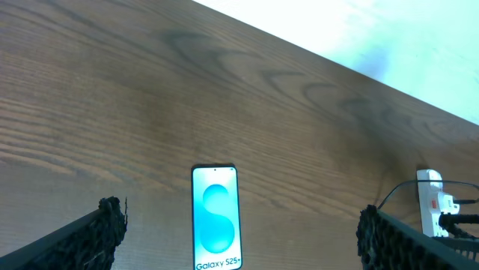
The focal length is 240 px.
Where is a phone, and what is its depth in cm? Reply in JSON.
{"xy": [215, 198], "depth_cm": 38.0}
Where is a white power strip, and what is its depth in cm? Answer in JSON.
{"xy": [436, 203], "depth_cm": 52.8}
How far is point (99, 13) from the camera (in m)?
0.384
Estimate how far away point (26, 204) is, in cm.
29.6
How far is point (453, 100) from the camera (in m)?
0.666
